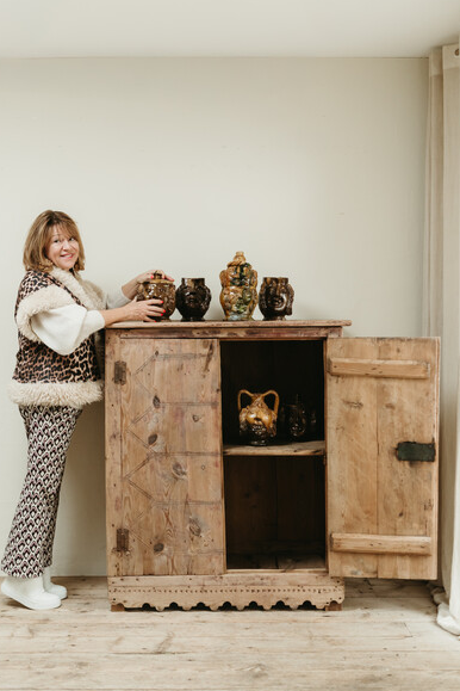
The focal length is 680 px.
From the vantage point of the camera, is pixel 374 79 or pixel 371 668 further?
pixel 374 79

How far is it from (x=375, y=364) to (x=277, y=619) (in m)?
1.08

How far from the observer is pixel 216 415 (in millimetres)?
2732

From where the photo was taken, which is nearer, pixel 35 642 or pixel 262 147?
pixel 35 642

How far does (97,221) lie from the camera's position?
318 cm

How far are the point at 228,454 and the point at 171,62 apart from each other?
1836 millimetres

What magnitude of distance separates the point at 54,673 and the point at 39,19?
2.48 m

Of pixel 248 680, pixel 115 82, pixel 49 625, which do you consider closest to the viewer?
pixel 248 680

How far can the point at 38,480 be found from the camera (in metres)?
2.78

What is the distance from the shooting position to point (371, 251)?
10.4ft

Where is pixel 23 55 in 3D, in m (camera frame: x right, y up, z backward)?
(-0.96, 1.35, -3.13)

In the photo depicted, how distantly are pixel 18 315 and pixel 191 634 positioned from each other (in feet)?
4.61

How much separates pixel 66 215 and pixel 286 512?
170 cm

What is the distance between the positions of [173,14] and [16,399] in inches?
66.6

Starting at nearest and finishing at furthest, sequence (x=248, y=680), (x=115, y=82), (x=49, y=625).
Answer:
1. (x=248, y=680)
2. (x=49, y=625)
3. (x=115, y=82)

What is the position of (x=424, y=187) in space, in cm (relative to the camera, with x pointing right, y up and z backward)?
(91, 74, -315)

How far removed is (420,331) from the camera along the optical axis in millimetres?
3163

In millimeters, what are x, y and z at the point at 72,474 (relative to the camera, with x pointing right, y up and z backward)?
(-750, -611, -3216)

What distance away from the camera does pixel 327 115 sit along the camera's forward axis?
10.4ft

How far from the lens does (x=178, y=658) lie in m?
2.36

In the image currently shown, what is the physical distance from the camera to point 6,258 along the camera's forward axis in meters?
3.20

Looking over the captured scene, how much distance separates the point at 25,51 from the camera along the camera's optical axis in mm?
3086
